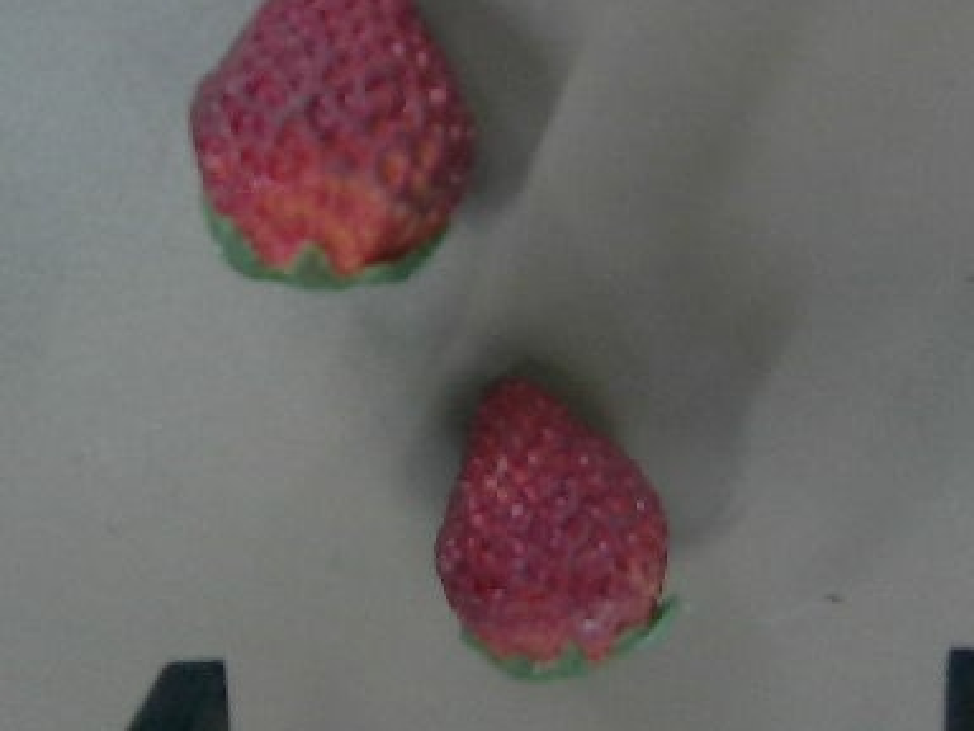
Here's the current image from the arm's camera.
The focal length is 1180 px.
side offset the red strawberry at pixel (331, 125): 1.1 inches to the left.
depth reading for the red strawberry at pixel (331, 125): 4.7 inches.
